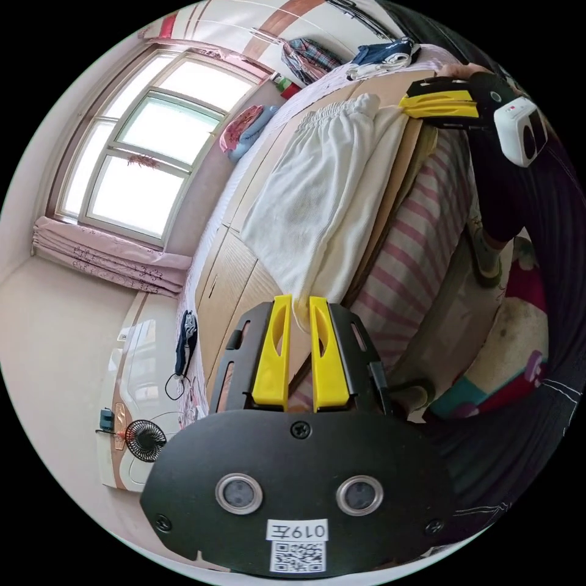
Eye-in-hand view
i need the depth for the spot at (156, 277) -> 184.3 cm
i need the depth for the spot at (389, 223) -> 21.4 cm
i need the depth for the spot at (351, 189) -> 21.3 cm
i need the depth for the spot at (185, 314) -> 104.2 cm
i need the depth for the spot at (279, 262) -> 30.9 cm
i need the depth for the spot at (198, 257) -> 164.2 cm
